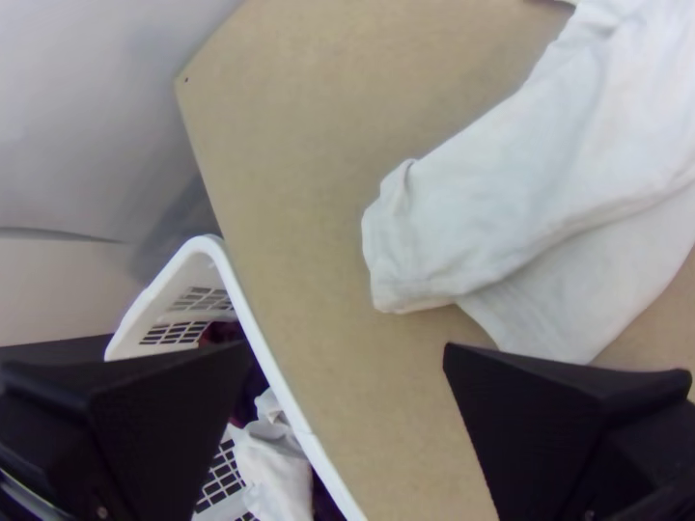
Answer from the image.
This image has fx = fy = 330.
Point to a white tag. I'd need a view that shows the white tag, and this one doesn't.
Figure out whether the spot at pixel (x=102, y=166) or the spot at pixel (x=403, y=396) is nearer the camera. The spot at pixel (x=403, y=396)
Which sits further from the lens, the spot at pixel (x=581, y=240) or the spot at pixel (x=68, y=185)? The spot at pixel (x=68, y=185)
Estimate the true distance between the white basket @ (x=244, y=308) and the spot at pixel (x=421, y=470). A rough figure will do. 20 cm
